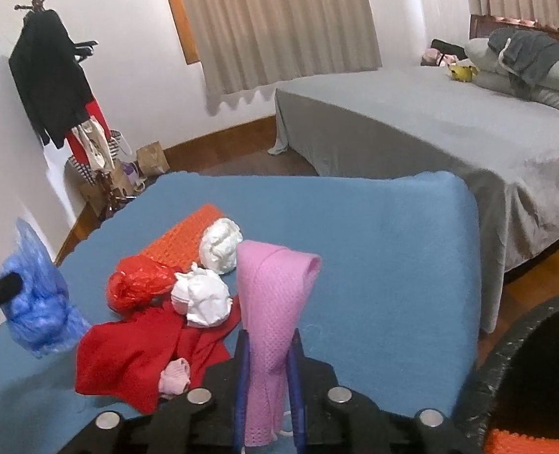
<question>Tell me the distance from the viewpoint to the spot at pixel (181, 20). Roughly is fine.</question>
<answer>Around 184 cm.</answer>
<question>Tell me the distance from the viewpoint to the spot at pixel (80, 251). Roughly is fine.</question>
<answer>Around 46 cm.</answer>
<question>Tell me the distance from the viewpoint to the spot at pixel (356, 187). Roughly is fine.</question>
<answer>Around 41 cm.</answer>
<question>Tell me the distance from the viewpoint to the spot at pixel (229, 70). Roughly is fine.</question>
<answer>Around 211 cm.</answer>
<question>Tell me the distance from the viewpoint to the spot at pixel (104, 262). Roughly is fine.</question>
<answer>Around 40 cm.</answer>
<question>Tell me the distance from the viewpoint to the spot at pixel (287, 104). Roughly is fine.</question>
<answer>Around 180 cm.</answer>
